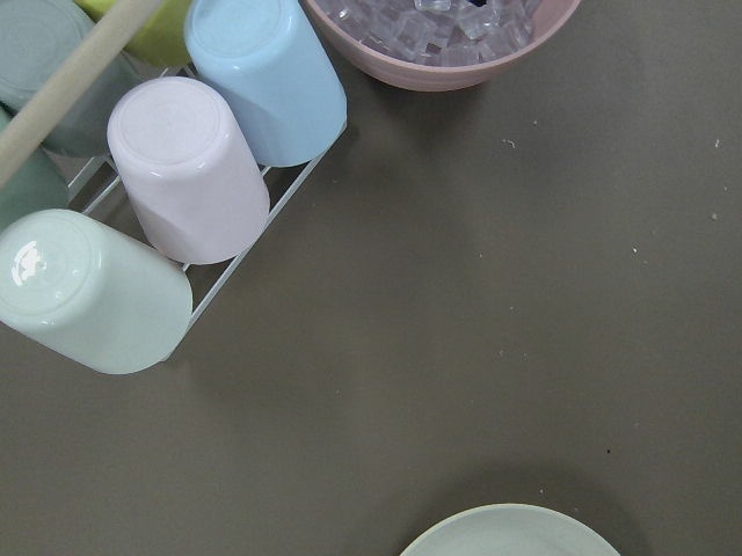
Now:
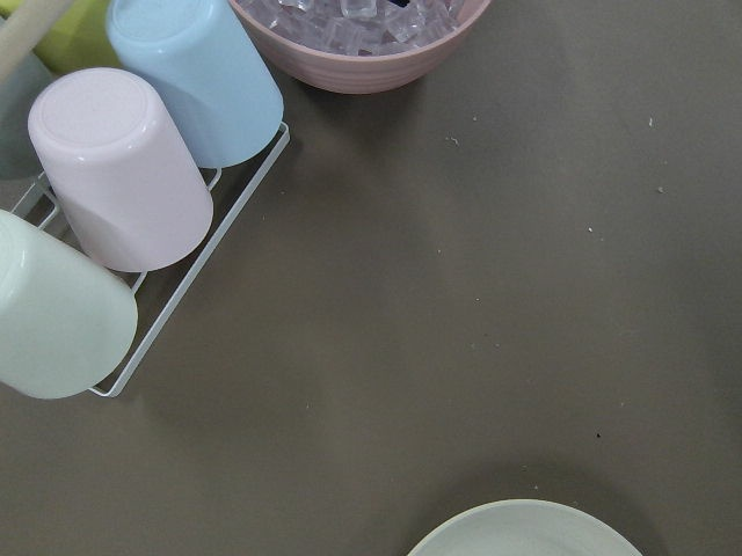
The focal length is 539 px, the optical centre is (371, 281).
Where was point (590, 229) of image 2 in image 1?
[635, 250]
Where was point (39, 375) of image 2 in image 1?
[105, 359]
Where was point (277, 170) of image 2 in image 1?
[331, 157]
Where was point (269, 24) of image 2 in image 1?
[339, 14]
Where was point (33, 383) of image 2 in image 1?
[98, 364]
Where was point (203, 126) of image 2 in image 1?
[268, 133]
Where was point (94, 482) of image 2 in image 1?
[140, 435]
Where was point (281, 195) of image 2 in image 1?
[332, 183]
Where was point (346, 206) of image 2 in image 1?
[394, 201]
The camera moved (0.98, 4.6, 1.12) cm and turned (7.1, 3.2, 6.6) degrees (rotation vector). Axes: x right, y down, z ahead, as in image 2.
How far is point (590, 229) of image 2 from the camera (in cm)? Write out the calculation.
In image 1: (635, 250)
Lens distortion: small
Corrected for the turn = (635, 250) rotated by (-7.1, -3.2, -6.6) degrees = (597, 289)
Shift in y = 289 - 229 = 60 px
Pixels from centre = 289 - 281 = 8 px
Depth = (focal length * move down - pixels from centre * move ahead) / shift = (539 * 4.6 - 8 * 1.12) / 60 = (2479.4 - 8.96) / 60 = 2470.44 / 60 = 41.2 cm
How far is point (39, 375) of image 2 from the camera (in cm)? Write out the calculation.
In image 1: (105, 359)
Lens distortion: small
Corrected for the turn = (105, 359) rotated by (-7.1, -3.2, -6.6) degrees = (73, 466)
Shift in y = 466 - 375 = 91 px
Pixels from centre = 466 - 281 = 185 px
Depth = (focal length * move down - pixels from centre * move ahead) / shift = (539 * 4.6 - 185 * 1.12) / 91 = (2479.4 - 207.2) / 91 = 2272.2 / 91 = 25.0 cm
